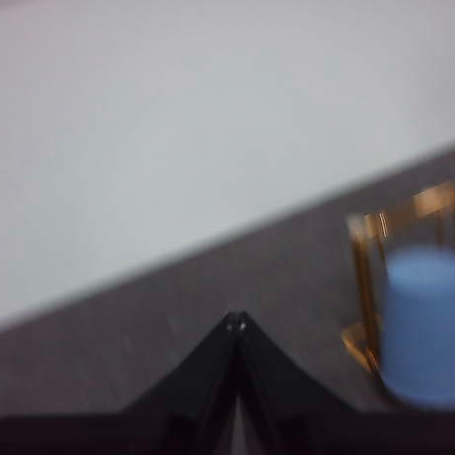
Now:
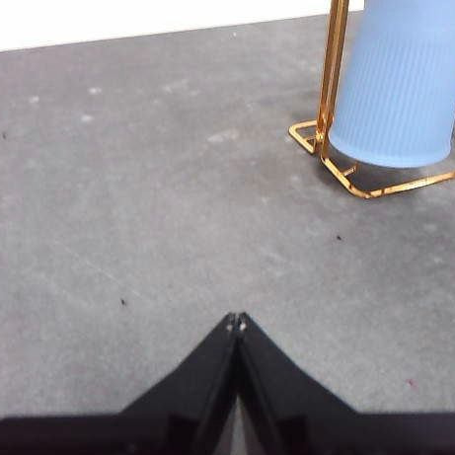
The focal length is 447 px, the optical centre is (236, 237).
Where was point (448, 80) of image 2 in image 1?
out of view
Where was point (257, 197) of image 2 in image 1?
hidden
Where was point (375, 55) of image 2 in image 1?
[400, 330]
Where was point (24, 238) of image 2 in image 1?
out of view
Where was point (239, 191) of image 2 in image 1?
hidden
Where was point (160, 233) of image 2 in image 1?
out of view
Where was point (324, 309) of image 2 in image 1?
out of view
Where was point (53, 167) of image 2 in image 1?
hidden
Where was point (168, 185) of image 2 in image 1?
hidden
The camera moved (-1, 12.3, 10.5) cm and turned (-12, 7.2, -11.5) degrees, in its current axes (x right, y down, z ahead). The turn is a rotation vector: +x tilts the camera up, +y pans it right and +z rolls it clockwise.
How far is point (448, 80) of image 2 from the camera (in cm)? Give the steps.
Same point in image 1: out of view, so can't triangulate
Estimated depth ≈ 26.3 cm
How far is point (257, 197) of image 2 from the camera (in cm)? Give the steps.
Same point in image 1: hidden, so can't triangulate
Estimated depth ≈ 34.1 cm
